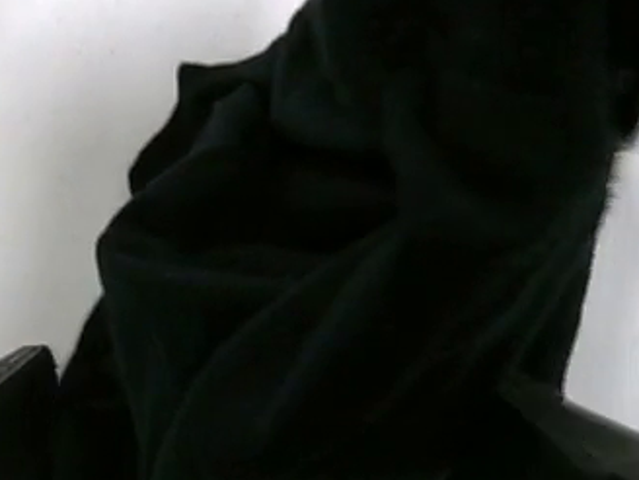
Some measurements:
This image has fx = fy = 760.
### Can you tell me which is farther away, the point at x=143, y=20 or the shirt located at x=351, y=309? Reply in plain English.
Comparing the shirt located at x=351, y=309 and the point at x=143, y=20, the more distant object is the point at x=143, y=20.

### Using depth, how far is the shirt located at x=351, y=309 from the point at x=78, y=428 in mm? Reply in plain English.
The distance of the shirt located at x=351, y=309 from the point at x=78, y=428 is about 242 mm.

### From where this photo was taken, how far away is the point at x=187, y=20 in mm? Reply in plain English.
The distance from the camera to the point at x=187, y=20 is 400 mm.

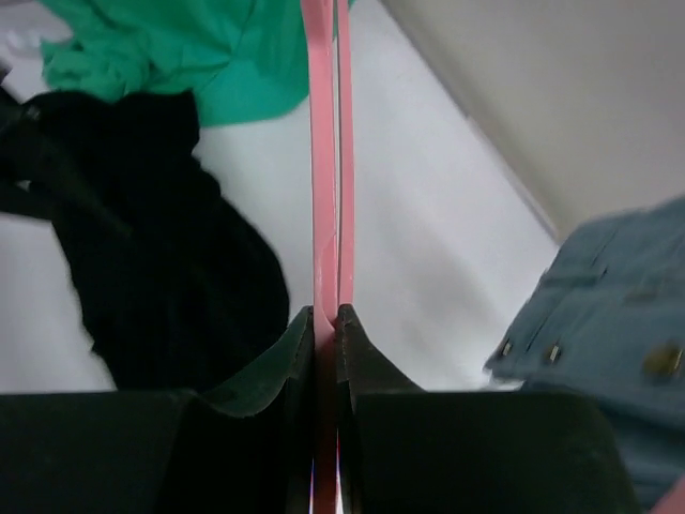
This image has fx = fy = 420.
### Can you tell me which is farther away, the t-shirt located at x=162, y=246 or the point at x=521, y=197? Reply in plain English.
Comparing the point at x=521, y=197 and the t-shirt located at x=162, y=246, the more distant object is the point at x=521, y=197.

### Using depth, how far is the t-shirt located at x=162, y=246 from the point at x=521, y=197 in mm? Reply in plain English.
The distance of the t-shirt located at x=162, y=246 from the point at x=521, y=197 is about 514 mm.

### From where this photo was taken, how far away is the point at x=573, y=428 in mm? Reply in plain English.
The distance from the camera to the point at x=573, y=428 is 32 mm.

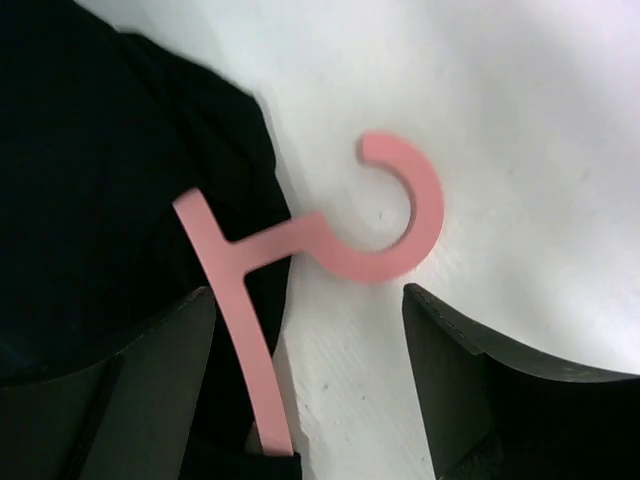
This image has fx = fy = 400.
### Using depth, how far is the t-shirt located at x=100, y=150 from the point at x=346, y=196 in mm? Reply in plain English.
The distance of the t-shirt located at x=100, y=150 from the point at x=346, y=196 is about 131 mm.

### From where this photo was taken, how far away is the t-shirt located at x=100, y=150 in mm? Reply in plain English.
The distance from the camera to the t-shirt located at x=100, y=150 is 202 mm.

